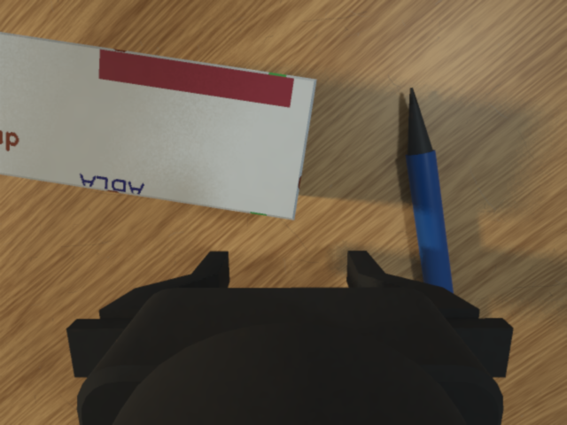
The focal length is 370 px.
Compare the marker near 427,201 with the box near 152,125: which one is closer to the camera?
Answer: box
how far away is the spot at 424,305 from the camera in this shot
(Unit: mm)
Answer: 83
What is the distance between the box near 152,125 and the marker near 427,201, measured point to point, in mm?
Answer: 119
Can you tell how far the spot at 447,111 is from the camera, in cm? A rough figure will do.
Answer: 17
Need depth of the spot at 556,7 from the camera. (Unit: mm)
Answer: 158
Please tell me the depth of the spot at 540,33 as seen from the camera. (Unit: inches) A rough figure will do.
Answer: 6
